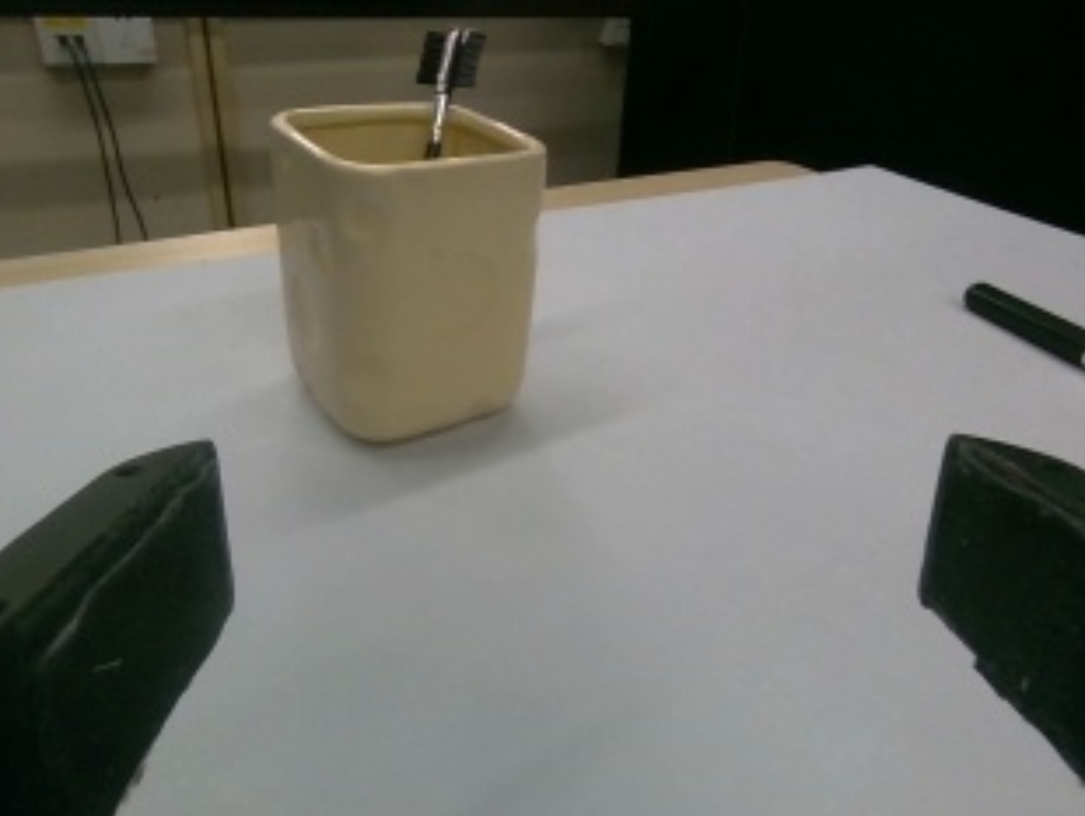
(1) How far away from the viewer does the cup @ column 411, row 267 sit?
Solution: 25.2 centimetres
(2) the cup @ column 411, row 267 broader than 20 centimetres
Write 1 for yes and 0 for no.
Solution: 0
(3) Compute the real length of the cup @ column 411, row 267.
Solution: 13.4 centimetres
